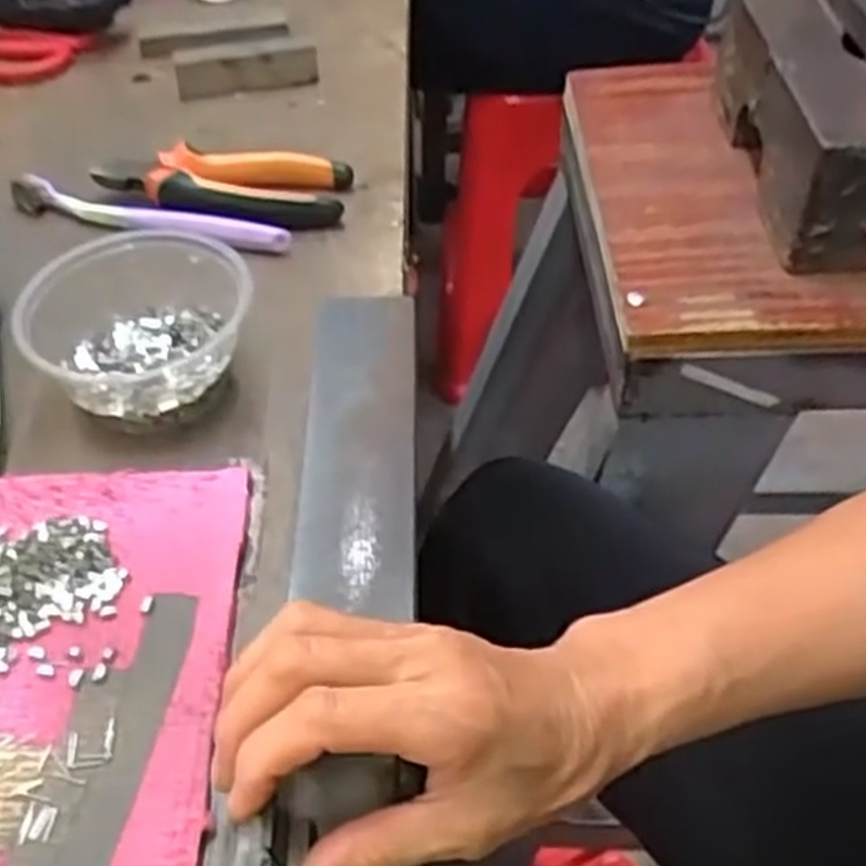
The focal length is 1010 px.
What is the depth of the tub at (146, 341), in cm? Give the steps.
Opposite edges: (9, 318), (246, 316)
Actual span across the view ≈ 11.2 cm
Span in the image = √((246 − 9)² + (318 − 316)²) = 237 px
Depth = focal length × actual span / span in the image = 1010 × 11.2 / 237 = 47.7 cm
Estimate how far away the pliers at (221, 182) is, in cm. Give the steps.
Opposite edges: (90, 172), (343, 214)
Actual span across the view ≈ 15.0 cm
Span in the image = √((343 − 90)² + (214 − 172)²) = 256 px
Depth = focal length × actual span / span in the image = 1010 × 15.0 / 256 = 59.2 cm
